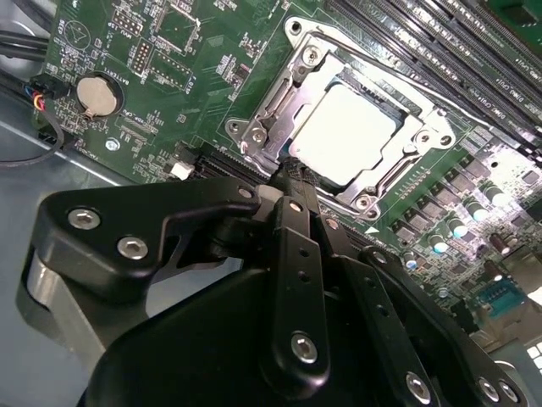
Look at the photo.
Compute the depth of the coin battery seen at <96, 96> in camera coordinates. 166 millimeters.
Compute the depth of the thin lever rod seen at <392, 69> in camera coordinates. 154 millimeters.
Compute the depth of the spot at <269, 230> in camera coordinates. 107 millimeters.
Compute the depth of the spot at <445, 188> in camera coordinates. 180 millimeters.
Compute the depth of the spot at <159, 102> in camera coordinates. 172 millimeters.
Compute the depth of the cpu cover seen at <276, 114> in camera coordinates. 164 millimeters.
